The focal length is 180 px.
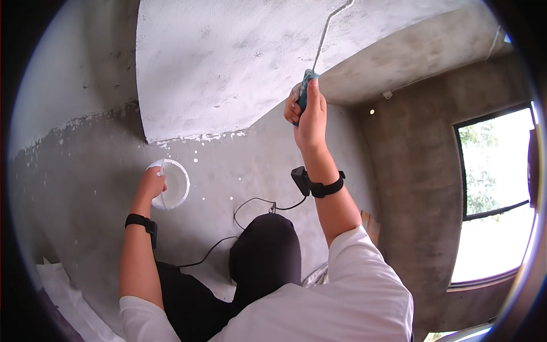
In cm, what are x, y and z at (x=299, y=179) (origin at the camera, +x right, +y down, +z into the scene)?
(5.6, 2.3, 38.3)

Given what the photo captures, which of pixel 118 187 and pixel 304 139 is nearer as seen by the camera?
pixel 304 139

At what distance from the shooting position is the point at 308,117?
0.27m

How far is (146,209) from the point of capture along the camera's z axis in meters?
0.30

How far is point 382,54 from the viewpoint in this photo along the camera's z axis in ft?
2.09

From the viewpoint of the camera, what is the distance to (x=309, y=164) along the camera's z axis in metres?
0.34

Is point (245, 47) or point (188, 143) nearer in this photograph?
point (245, 47)

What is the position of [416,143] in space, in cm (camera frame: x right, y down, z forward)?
(125.6, -22.7, 116.2)

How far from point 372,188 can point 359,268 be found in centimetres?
160.0

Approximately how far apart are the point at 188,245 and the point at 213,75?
2.103ft

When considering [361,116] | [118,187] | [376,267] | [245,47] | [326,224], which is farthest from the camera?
[361,116]

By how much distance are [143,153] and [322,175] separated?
683mm

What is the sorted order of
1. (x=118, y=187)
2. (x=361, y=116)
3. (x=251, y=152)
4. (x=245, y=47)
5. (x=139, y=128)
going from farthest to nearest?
(x=361, y=116)
(x=251, y=152)
(x=139, y=128)
(x=118, y=187)
(x=245, y=47)

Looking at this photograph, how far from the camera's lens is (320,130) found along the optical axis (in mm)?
292

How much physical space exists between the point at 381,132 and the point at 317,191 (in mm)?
1552

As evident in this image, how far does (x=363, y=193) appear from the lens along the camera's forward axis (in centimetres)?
144.6

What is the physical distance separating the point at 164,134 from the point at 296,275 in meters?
0.67

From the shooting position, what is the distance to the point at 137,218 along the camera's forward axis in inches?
10.81

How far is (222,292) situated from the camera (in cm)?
62.5

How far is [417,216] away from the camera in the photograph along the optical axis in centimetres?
118.5

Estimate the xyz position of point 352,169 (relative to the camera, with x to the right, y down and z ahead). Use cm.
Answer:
(65.8, -0.1, 137.5)

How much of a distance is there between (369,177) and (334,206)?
1.50 m
